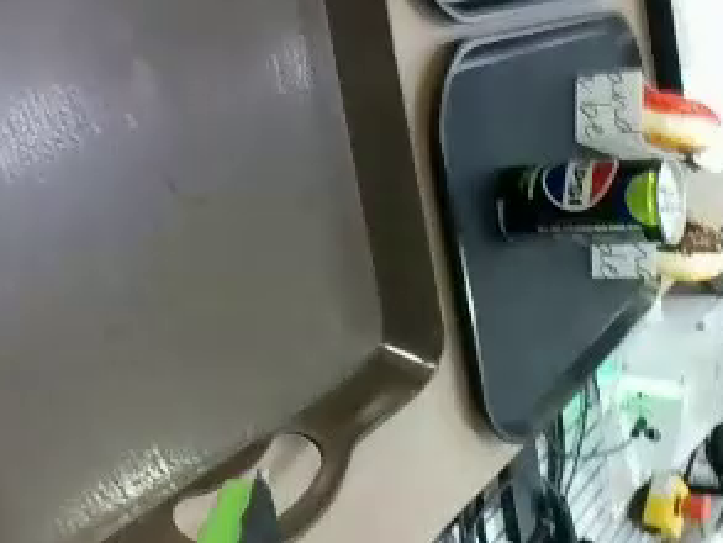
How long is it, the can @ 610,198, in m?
0.12 m.
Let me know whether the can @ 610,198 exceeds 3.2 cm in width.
Yep.
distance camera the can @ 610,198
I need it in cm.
52 cm.
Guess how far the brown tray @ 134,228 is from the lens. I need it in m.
0.33 m.
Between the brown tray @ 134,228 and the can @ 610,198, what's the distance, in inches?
11 in.
